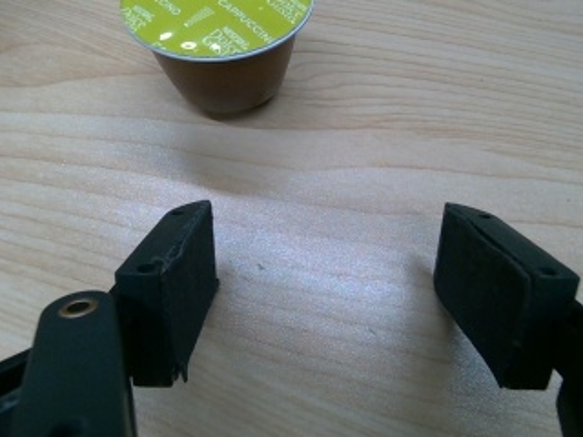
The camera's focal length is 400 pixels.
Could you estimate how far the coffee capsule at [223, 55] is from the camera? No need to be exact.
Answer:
The depth is 10 cm.
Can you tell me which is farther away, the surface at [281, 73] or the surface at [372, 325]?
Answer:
The surface at [281, 73] lies farther out.
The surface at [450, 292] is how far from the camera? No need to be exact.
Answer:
About 9 cm from the camera.
